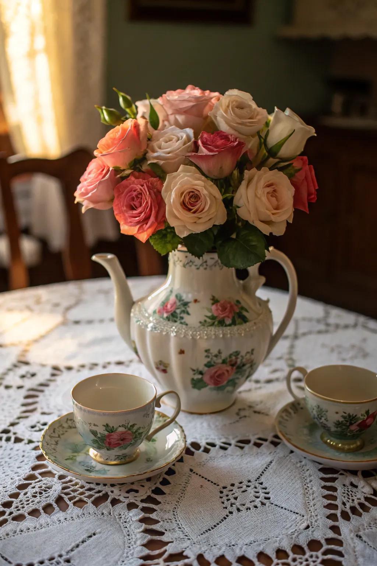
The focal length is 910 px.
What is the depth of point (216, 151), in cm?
91.2
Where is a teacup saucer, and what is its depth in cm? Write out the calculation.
Pixel: (89, 470)
Edges: (41, 449), (182, 453)
Span in pixels = √((182 - 41)² + (453 - 449)²) = 141 px
Actual span ≈ 14.7 cm
Depth = focal length · actual span / span in pixels = 910 · 14.7 / 141 = 94.9 cm
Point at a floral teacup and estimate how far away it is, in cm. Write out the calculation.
Pixel: (117, 414)
Edges: (77, 429), (177, 394)
Span in pixels = √((177 - 77)² + (429 - 394)²) = 106 px
Actual span ≈ 10.7 cm
Depth = focal length · actual span / span in pixels = 910 · 10.7 / 106 = 91.9 cm
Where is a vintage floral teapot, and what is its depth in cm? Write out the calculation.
Pixel: (200, 325)
Edges: (116, 308), (277, 341)
Span in pixels = √((277 - 116)² + (341 - 308)²) = 164 px
Actual span ≈ 18.4 cm
Depth = focal length · actual span / span in pixels = 910 · 18.4 / 164 = 102.1 cm
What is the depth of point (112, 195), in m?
0.978
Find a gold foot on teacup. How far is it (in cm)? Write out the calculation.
Pixel: (113, 462)
Edges: (88, 454), (136, 458)
Span in pixels = √((136 - 88)² + (458 - 454)²) = 48 px
Actual span ≈ 4.9 cm
Depth = focal length · actual span / span in pixels = 910 · 4.9 / 48 = 92.9 cm
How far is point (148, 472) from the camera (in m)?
0.910
